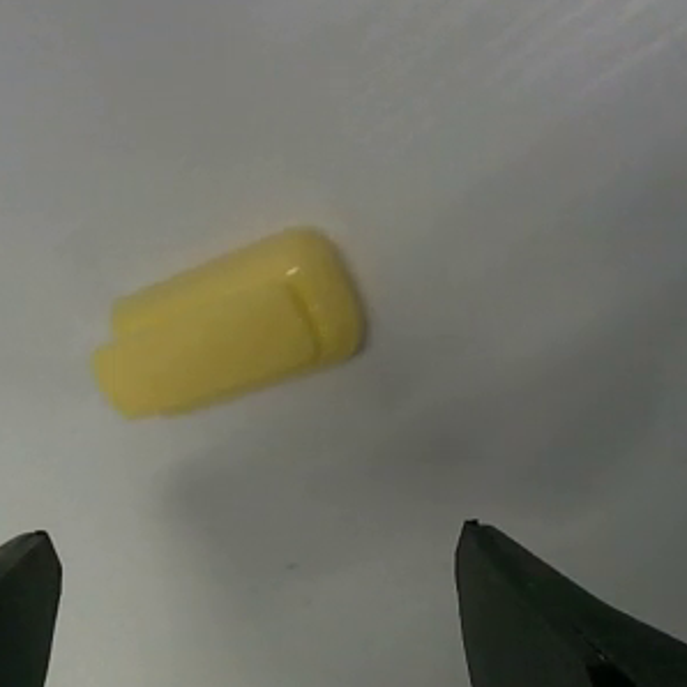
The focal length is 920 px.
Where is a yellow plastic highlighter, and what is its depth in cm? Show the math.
Position in the image: (266, 314)
Opposite edges: (93, 369), (351, 283)
Size in pixels = √((351 − 93)² + (369 − 283)²) = 272 px
Actual size ≈ 4.8 cm
Depth = focal length × actual size ÷ size in pixels = 920 × 4.8 ÷ 272 = 16.2 cm
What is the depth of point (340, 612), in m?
0.196
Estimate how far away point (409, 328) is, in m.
0.160
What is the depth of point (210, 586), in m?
0.201
